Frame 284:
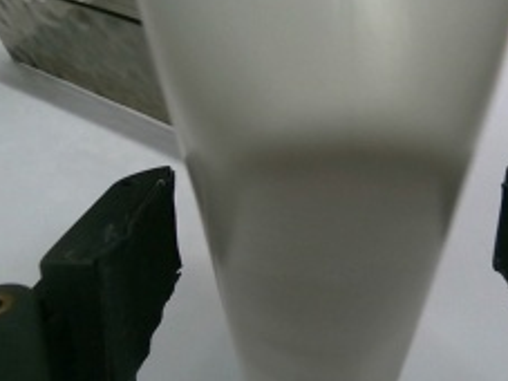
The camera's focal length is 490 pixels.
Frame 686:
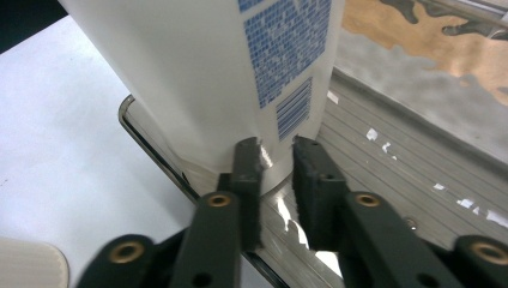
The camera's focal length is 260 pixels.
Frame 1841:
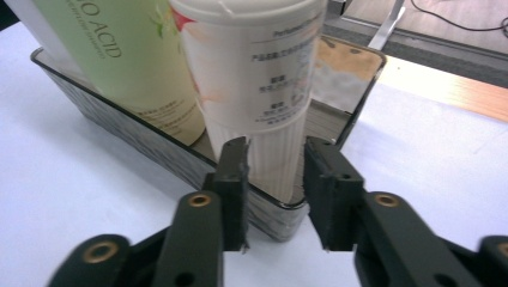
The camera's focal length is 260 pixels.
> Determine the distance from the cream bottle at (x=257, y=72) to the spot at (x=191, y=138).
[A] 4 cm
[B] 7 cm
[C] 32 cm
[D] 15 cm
D
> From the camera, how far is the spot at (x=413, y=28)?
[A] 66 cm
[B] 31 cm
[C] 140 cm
C
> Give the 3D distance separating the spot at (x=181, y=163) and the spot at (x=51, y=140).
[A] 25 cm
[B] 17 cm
B
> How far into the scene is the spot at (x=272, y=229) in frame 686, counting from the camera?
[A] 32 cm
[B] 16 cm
B
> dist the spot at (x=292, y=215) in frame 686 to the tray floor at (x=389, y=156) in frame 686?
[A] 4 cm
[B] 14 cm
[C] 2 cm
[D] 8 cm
D
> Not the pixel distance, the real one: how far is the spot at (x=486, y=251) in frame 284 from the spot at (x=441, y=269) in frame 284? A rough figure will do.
3 cm
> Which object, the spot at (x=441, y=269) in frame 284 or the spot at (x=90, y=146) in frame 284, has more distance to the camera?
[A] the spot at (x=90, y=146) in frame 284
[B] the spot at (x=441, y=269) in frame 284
A
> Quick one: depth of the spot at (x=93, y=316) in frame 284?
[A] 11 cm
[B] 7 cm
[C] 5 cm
B
